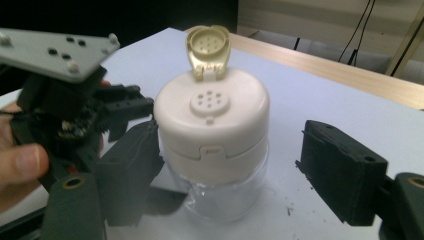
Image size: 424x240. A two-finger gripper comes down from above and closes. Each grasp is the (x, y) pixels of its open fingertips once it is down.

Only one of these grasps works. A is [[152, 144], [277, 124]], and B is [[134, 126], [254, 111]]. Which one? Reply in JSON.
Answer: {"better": "A", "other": "finger_hits_object"}

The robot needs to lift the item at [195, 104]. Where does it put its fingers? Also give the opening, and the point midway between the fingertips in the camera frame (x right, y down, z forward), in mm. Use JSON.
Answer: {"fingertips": [[152, 120], [272, 106]], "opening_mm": 90, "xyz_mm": [1, -5, 162]}

